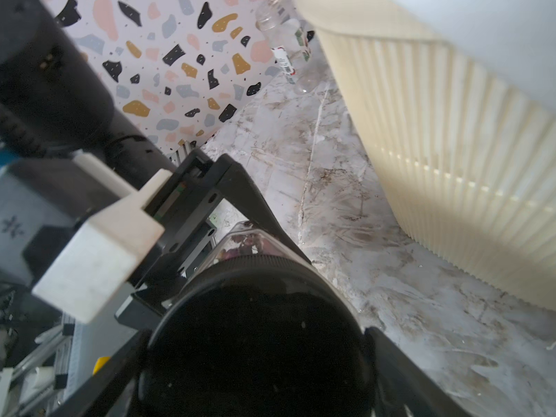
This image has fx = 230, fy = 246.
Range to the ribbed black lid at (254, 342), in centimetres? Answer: 7.8
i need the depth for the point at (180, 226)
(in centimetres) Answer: 13.8
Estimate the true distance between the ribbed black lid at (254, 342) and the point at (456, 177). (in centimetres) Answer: 12.5
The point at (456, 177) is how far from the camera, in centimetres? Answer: 12.9
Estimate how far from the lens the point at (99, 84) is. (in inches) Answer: 5.1
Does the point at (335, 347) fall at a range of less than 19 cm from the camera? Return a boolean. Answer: true
